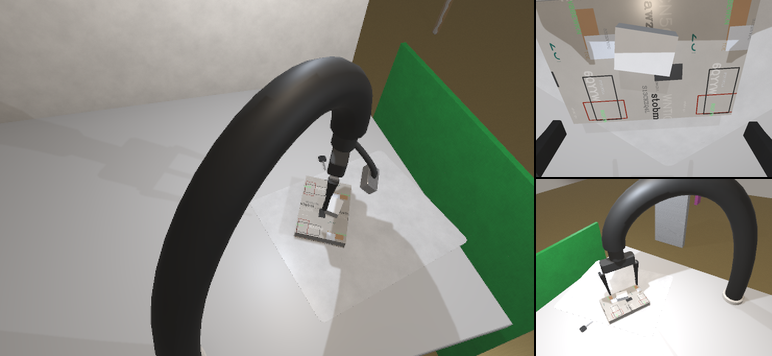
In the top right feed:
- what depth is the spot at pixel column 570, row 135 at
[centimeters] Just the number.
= 23.4
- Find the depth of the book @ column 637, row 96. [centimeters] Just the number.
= 17.2
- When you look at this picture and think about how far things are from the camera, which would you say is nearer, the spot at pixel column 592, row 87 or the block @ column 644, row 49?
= block @ column 644, row 49
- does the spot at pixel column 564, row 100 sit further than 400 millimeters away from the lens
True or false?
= False.
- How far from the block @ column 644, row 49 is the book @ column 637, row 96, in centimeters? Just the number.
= 6.0
